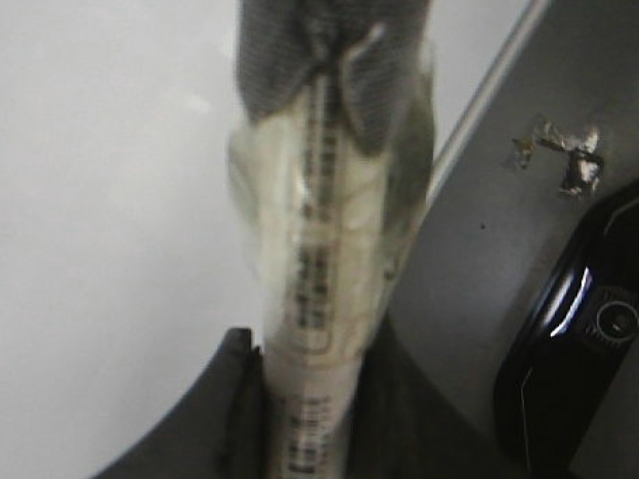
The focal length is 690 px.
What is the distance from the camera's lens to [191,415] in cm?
9.2

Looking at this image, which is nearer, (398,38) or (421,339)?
(398,38)

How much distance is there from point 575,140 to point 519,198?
11.9 centimetres

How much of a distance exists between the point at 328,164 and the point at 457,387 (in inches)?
39.59

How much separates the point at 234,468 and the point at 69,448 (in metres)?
0.241

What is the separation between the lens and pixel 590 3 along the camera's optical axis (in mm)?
1039

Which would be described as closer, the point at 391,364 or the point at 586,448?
the point at 391,364

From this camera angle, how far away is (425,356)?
104.6cm

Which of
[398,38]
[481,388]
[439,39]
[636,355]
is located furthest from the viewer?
[481,388]

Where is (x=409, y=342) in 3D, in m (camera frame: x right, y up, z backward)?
(0.137, -0.156, -1.048)

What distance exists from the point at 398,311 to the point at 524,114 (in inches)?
14.01

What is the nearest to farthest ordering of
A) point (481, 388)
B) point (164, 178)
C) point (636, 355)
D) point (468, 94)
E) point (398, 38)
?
point (398, 38) < point (164, 178) < point (468, 94) < point (636, 355) < point (481, 388)

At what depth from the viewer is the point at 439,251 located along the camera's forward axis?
1.049 metres

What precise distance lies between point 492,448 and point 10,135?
0.704 feet

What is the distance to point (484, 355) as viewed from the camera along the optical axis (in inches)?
40.84

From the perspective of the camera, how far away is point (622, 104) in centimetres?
103.0

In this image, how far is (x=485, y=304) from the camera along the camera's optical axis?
1.041 metres

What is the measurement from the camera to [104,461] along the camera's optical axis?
0.299 metres

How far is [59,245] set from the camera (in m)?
0.267

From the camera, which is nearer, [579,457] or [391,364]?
[391,364]

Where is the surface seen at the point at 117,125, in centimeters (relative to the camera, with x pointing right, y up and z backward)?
(-7.8, 4.4, -26.4)

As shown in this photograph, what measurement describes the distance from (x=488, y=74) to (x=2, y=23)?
267 millimetres

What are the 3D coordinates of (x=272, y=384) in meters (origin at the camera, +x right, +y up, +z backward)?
(-0.007, -0.022, -0.106)
